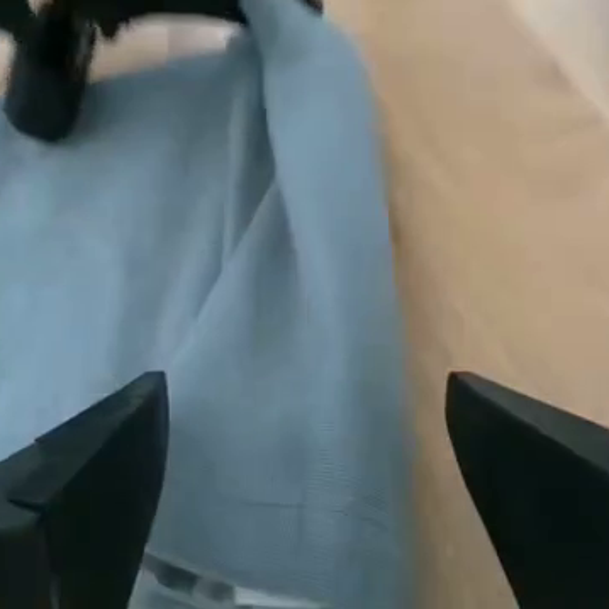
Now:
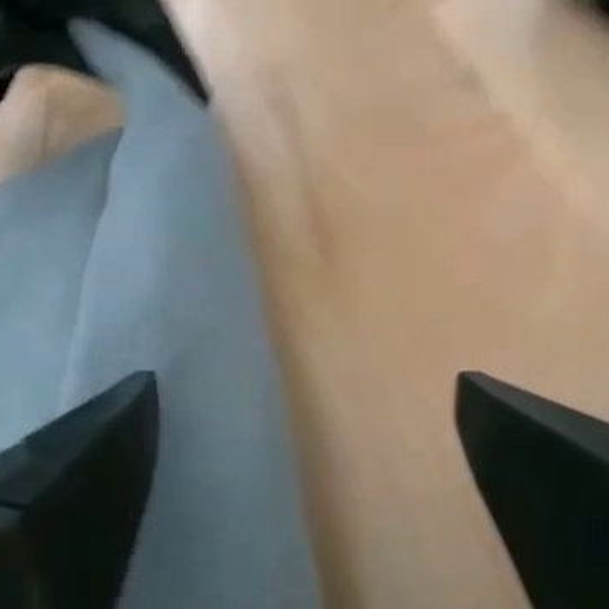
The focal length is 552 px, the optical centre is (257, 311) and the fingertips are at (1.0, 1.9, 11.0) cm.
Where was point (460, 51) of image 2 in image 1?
[543, 45]
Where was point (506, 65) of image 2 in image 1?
[594, 63]
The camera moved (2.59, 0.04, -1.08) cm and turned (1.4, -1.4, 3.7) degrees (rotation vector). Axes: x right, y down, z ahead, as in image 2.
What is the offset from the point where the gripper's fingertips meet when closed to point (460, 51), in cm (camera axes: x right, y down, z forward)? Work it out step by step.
In image 1: (543, 45)
Lens distortion: small
Corrected for the turn = (543, 45) rotated by (-1.4, 1.4, -3.7) degrees = (539, 40)
Parallax in x = 539 - 460 = 79 px
Pixels from centre = 539 - 257 = 282 px
Depth = (focal length * move right - pixels from centre * move ahead) / parallax = (552 * 2.59 - 282 * (-1.08)) / 79 = (1429.68 - (-304.56)) / 79 = 1734.24 / 79 = 22.0 cm
Right of the camera: about 8.2 cm
Down from the camera: about -10.5 cm
From the fingertips = (right, down, depth) - fingertips = (8.2, -10.5, 22.0) - (1.0, 1.9, 11.0) = (7.2, -12.4, 11.0) cm
Between the fingers? no
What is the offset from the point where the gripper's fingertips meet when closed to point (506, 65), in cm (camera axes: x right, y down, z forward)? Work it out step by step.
In image 1: (594, 63)
Lens distortion: small
Corrected for the turn = (594, 63) rotated by (-1.4, 1.4, -3.7) degrees = (592, 54)
Parallax in x = 592 - 506 = 86 px
Pixels from centre = 592 - 257 = 335 px
Depth = (focal length * move right - pixels from centre * move ahead) / parallax = (552 * 2.59 - 335 * (-1.08)) / 86 = (1429.68 - (-361.8)) / 86 = 1791.48 / 86 = 20.8 cm
Right of the camera: about 9.5 cm
Down from the camera: about -9.4 cm
From the fingertips = (right, down, depth) - fingertips = (9.5, -9.4, 20.8) - (1.0, 1.9, 11.0) = (8.5, -11.3, 9.8) cm
Between the fingers? no
